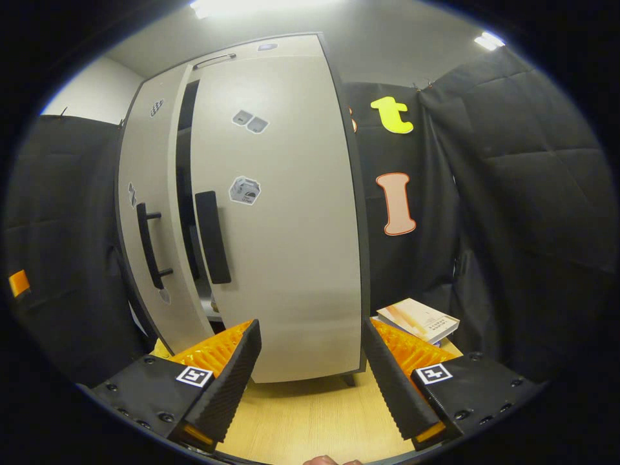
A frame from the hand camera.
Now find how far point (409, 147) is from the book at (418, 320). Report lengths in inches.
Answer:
Approximately 32.4 inches.
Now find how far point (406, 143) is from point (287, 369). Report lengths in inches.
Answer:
Approximately 41.2 inches.
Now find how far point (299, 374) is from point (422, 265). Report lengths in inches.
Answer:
Approximately 30.0 inches.
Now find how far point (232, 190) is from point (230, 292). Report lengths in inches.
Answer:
Approximately 6.8 inches.
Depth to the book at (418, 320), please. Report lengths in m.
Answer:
Approximately 0.554 meters.
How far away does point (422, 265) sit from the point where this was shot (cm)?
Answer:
Approximately 84.2 centimeters.
